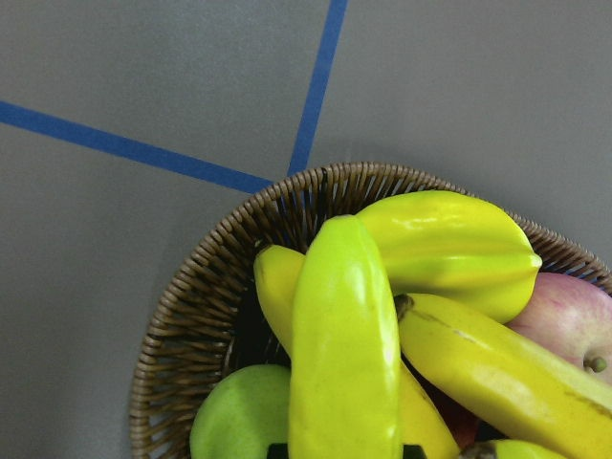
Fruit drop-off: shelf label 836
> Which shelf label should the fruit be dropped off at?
Shelf label 836
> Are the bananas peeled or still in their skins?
Still in their skins
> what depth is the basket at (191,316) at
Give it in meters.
0.208 m
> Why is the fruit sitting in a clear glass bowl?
The fruit is actually in a brown woven basket, not a clear glass bowl.
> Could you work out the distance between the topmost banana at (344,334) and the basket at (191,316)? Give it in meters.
0.108 m
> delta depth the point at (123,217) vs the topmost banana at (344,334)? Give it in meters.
0.104 m
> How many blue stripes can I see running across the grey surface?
There are two blue stripes visible.
